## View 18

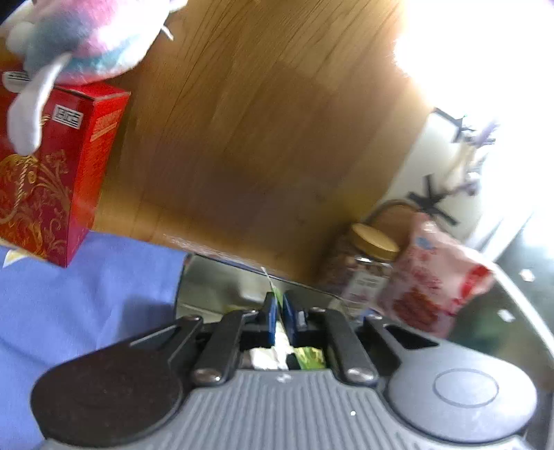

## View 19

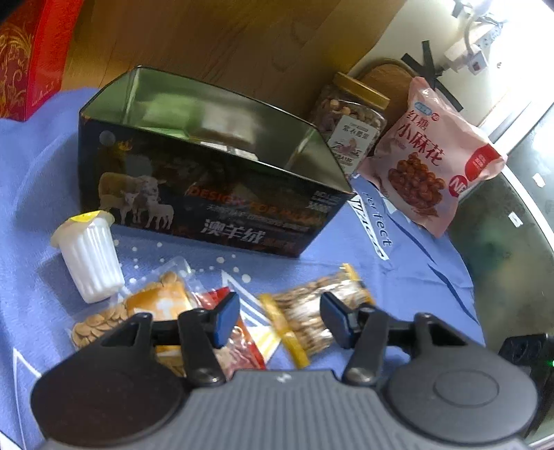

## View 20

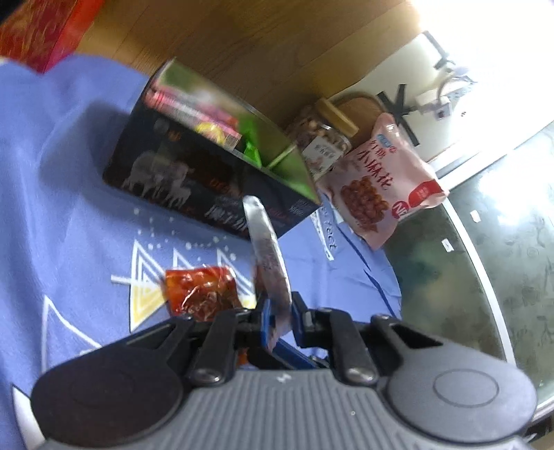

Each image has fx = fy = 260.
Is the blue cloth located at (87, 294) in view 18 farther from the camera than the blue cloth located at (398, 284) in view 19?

no

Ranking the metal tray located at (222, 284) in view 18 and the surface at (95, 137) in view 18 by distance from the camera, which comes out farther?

metal tray located at (222, 284) in view 18

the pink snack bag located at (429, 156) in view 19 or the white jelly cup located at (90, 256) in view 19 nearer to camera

white jelly cup

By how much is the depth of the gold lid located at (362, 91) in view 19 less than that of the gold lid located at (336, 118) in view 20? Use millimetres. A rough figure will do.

85

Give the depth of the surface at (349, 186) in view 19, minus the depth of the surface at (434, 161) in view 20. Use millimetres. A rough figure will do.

-447

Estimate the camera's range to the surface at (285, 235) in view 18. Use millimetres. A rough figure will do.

431

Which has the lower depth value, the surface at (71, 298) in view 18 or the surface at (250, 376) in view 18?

surface at (250, 376) in view 18

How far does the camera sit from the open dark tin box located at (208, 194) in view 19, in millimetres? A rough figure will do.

163

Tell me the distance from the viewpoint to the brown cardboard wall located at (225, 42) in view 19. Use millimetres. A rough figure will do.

270

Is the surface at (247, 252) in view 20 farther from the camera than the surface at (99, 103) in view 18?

yes

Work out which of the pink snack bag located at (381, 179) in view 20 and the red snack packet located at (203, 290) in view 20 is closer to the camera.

red snack packet

